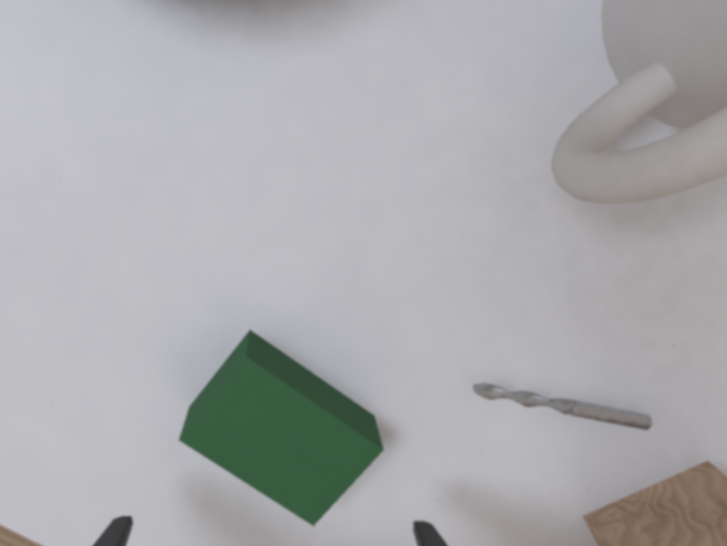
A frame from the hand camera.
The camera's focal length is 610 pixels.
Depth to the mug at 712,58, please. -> 13.3 centimetres
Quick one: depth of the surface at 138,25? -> 15.3 centimetres
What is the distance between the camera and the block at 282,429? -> 17.1 centimetres
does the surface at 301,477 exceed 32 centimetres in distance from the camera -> nope
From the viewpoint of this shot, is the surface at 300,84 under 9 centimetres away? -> nope
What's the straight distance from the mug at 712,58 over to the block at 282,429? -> 13.3 centimetres
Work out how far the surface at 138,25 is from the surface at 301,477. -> 13.4 centimetres
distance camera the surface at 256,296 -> 17.9 centimetres
